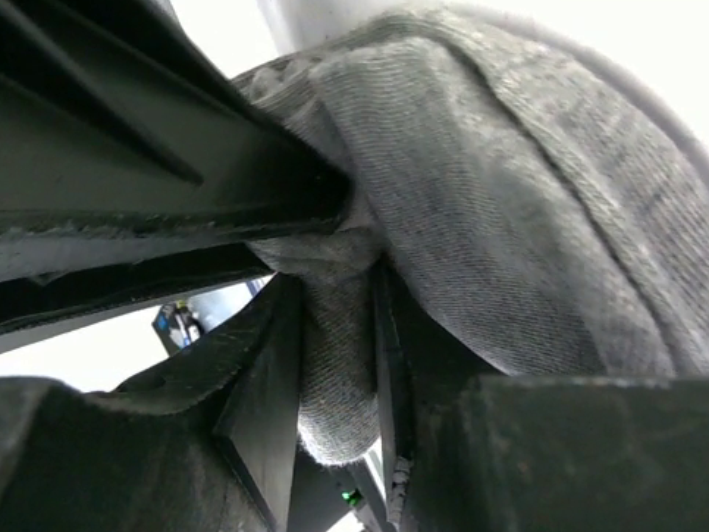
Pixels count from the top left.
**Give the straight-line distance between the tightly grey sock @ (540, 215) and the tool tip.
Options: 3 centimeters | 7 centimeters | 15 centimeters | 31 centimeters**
7 centimeters

